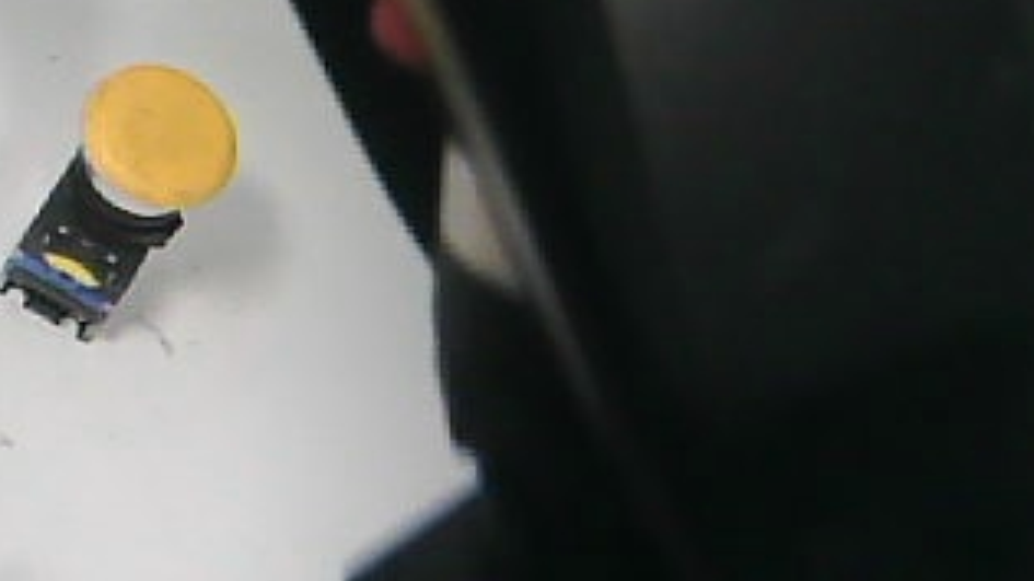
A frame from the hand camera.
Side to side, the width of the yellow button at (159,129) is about 3.6 cm.
